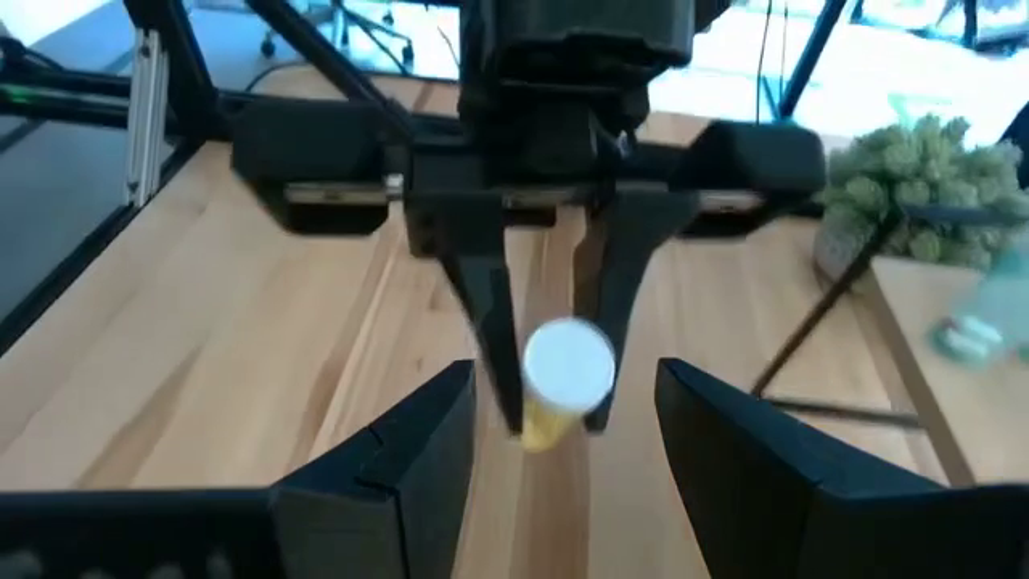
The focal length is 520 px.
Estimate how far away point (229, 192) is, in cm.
47.8
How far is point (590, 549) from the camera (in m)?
0.300
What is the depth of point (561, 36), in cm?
13.4
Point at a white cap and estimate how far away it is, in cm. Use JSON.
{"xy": [566, 362], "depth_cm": 14.9}
